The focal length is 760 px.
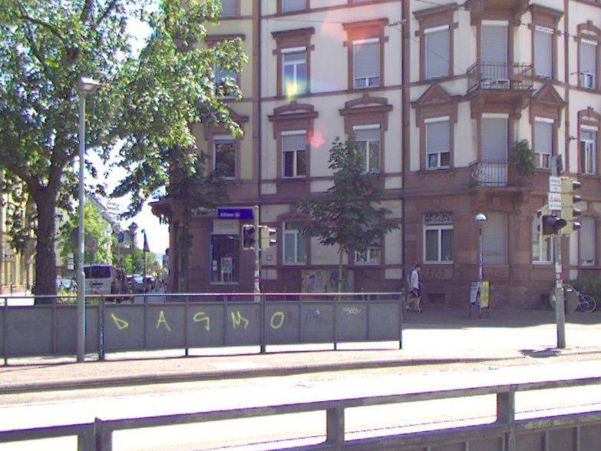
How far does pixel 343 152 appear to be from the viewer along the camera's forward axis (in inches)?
1126

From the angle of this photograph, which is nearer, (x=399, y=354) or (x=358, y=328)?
(x=399, y=354)

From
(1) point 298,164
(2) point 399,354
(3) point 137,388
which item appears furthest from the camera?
(1) point 298,164

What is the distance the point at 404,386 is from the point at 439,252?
2238cm

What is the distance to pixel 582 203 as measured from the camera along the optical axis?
3296cm

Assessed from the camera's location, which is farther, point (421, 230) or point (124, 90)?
point (421, 230)

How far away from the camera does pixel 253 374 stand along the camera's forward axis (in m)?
10.4

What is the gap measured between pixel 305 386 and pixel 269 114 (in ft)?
84.4

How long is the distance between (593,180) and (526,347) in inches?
853

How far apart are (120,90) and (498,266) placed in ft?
56.4

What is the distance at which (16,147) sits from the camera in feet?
69.3

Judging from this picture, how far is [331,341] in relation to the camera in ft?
44.8

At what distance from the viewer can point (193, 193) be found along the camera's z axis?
31396 mm

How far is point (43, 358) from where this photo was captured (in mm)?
11006

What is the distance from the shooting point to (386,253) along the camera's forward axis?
32.3m

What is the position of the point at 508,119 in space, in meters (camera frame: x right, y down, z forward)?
(8.31, -4.05, 30.81)

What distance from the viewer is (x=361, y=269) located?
32594mm

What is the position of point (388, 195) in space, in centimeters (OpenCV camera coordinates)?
(374, -121, 3241)

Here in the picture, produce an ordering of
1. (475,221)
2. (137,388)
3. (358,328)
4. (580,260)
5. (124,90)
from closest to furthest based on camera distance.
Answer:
(137,388), (358,328), (124,90), (475,221), (580,260)

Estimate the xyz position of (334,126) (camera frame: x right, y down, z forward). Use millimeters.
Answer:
(1462, -4131, 33374)

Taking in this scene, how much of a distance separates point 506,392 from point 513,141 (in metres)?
21.8

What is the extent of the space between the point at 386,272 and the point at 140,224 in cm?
1049

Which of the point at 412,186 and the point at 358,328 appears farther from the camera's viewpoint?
the point at 412,186
